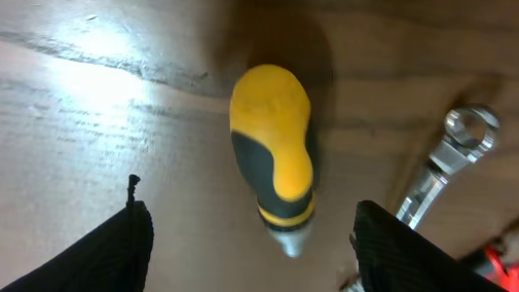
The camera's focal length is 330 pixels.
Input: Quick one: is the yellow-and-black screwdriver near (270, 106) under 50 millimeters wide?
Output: yes
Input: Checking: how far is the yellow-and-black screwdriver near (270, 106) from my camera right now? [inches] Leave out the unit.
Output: 3.9
